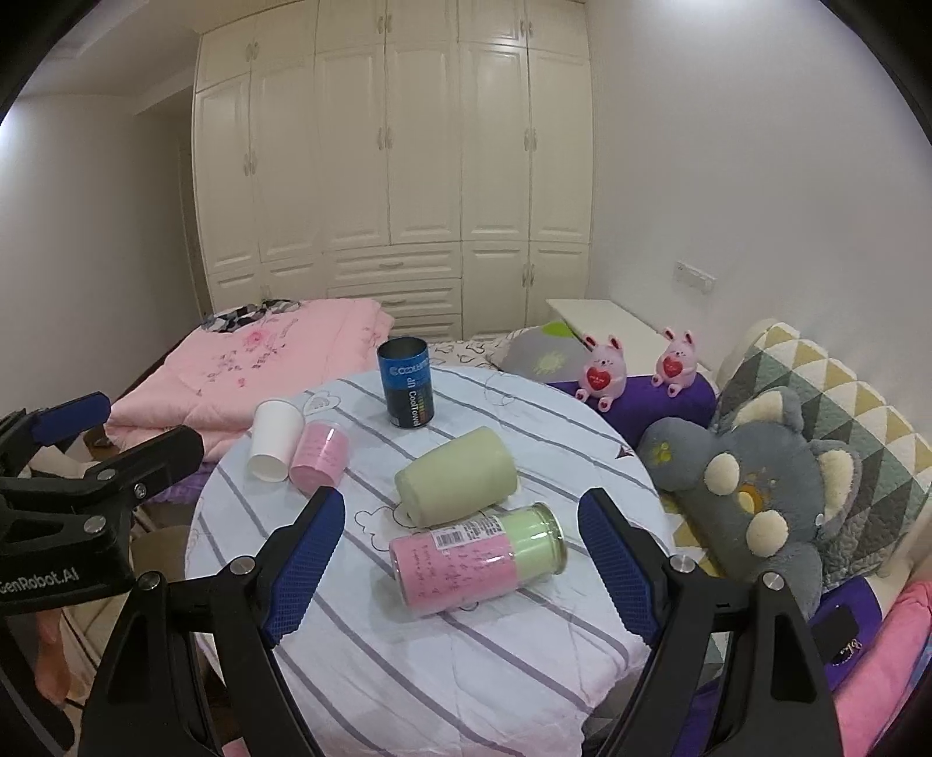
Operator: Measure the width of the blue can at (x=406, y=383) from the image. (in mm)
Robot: The true width of the blue can at (x=406, y=383) is 61 mm.
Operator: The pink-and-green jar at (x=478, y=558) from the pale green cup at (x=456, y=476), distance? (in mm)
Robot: The pink-and-green jar at (x=478, y=558) and the pale green cup at (x=456, y=476) are 92 mm apart.
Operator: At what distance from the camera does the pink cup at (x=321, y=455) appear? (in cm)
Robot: The camera sees the pink cup at (x=321, y=455) at a depth of 35.8 cm.
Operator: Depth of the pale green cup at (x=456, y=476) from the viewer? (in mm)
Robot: Relative to the camera, the pale green cup at (x=456, y=476) sits at a depth of 320 mm.
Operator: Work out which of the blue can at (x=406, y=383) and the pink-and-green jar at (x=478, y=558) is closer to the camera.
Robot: Of the blue can at (x=406, y=383) and the pink-and-green jar at (x=478, y=558), nearest the camera position is the pink-and-green jar.
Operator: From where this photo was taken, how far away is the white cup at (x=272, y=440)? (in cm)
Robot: The z-distance from the camera to the white cup at (x=272, y=440) is 37.3 cm.
